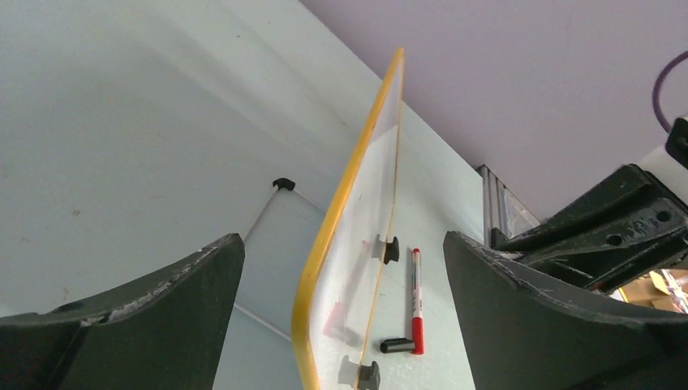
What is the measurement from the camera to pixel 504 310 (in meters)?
0.093

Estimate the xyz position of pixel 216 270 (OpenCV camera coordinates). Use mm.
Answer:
(-44, 25, 118)

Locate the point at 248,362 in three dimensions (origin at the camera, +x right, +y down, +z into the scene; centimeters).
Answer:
(-7.6, 13.0, 27.0)

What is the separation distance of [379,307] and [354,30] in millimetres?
580

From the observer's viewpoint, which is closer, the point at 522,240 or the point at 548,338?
the point at 548,338

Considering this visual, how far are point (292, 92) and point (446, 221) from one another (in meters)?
0.323

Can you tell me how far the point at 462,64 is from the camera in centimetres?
70.9

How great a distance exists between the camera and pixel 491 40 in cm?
67.0

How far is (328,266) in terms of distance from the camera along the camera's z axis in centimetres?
14.4

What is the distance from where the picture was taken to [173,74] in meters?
0.377

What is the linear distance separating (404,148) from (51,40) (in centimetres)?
48.9

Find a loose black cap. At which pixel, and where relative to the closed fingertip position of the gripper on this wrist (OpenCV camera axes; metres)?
(396,345), offset (0.054, 0.138, 0.214)

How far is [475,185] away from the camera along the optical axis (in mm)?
743

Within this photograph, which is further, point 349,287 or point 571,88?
point 571,88

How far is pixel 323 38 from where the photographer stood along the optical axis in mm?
660

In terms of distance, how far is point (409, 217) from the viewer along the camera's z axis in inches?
20.48

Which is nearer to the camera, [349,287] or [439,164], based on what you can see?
[349,287]

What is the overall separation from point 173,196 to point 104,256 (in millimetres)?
75
